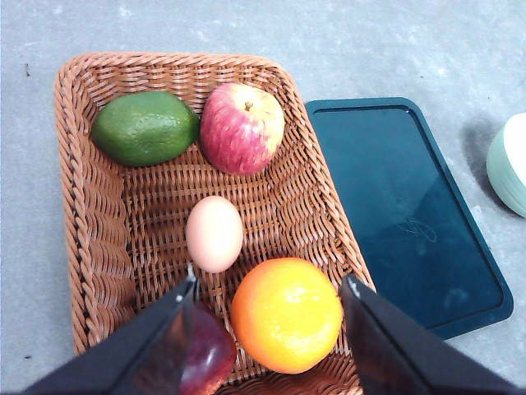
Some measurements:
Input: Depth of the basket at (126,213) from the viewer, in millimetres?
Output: 305 mm.
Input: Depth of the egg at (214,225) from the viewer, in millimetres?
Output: 279 mm.
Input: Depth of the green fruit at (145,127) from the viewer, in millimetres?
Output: 286 mm.
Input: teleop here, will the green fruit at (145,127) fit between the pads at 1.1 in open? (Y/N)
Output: N.
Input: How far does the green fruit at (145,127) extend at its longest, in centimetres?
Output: 8 cm.
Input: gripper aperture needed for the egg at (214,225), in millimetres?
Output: 43 mm.
